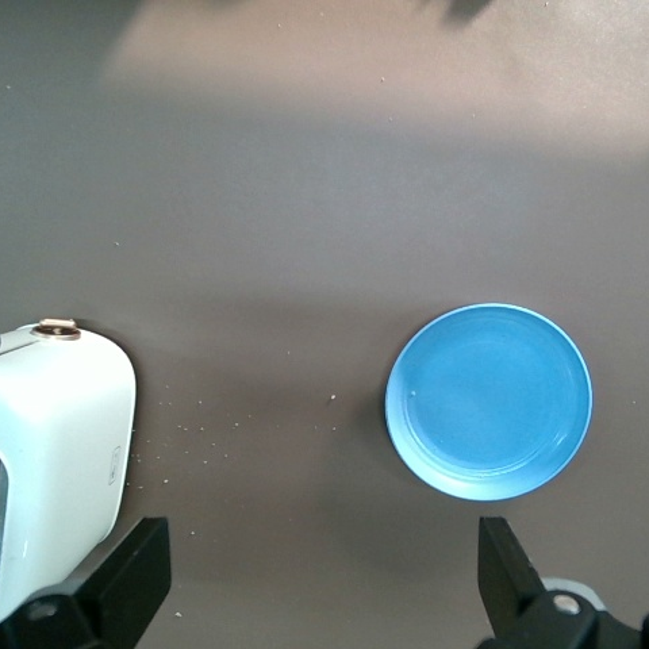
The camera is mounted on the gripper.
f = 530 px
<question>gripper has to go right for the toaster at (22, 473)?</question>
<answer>No</answer>
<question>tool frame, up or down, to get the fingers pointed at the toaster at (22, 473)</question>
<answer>Down</answer>
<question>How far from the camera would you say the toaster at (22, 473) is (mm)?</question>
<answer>375 millimeters</answer>
